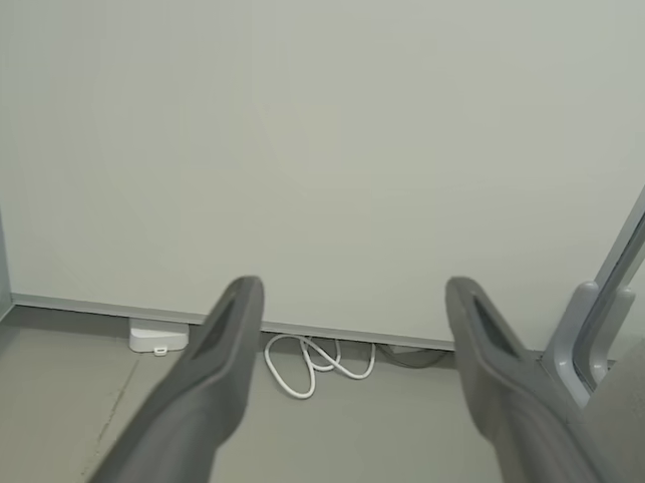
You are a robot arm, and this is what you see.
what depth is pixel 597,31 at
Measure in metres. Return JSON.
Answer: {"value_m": 0.632}
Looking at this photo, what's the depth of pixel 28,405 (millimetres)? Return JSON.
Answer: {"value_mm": 711}
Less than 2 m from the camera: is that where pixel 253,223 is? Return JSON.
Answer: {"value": true}
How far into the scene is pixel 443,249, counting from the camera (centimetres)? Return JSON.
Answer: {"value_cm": 78.4}
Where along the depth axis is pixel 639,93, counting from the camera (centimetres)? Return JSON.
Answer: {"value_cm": 67.2}
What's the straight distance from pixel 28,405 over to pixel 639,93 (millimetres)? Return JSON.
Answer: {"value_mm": 984}
